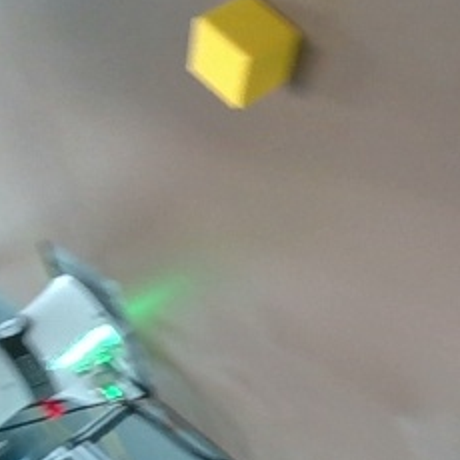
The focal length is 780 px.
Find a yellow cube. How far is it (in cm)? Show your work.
Location: (245, 49)
Opposite edges: (206, 12), (281, 87)
Span in the image = sqrt((281 - 206)^2 + (87 - 12)^2) = 106 px
Actual span: about 7.1 cm
Distance = focal length * actual span / span in the image = 780 * 7.1 / 106 = 52.2 cm
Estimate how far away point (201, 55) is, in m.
0.523
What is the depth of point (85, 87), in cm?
78.3
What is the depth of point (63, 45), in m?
0.767
